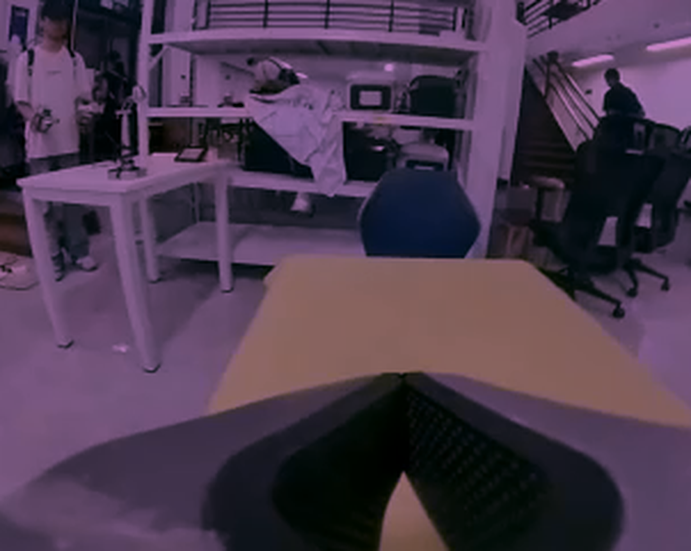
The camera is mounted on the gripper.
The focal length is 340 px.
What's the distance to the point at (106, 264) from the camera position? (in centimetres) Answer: About 224 cm
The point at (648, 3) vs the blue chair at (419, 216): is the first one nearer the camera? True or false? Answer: False
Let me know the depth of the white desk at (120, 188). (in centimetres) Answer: About 105 cm
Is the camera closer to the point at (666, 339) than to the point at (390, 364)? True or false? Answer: False
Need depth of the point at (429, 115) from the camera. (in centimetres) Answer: About 174 cm
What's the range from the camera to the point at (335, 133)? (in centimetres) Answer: About 167 cm
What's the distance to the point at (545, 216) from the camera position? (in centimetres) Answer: About 202 cm
